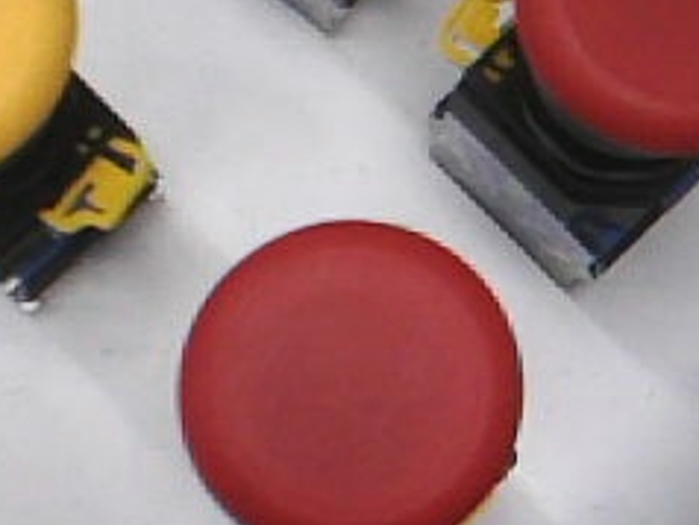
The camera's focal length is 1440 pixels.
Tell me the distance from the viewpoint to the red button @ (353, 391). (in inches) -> The red button @ (353, 391) sits about 6.2in away.
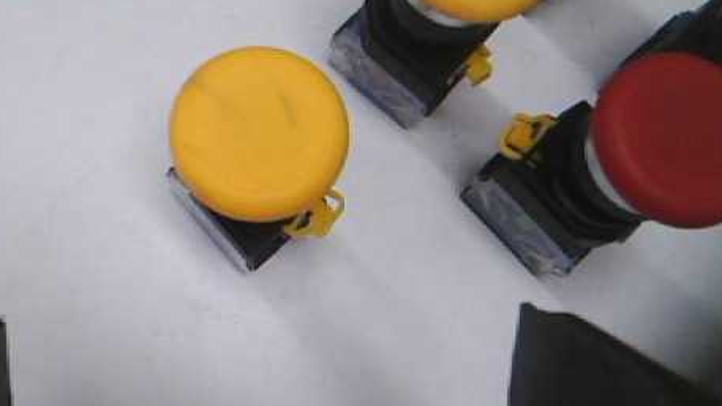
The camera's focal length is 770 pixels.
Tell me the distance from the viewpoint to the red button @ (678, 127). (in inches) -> The red button @ (678, 127) sits about 6.4in away.
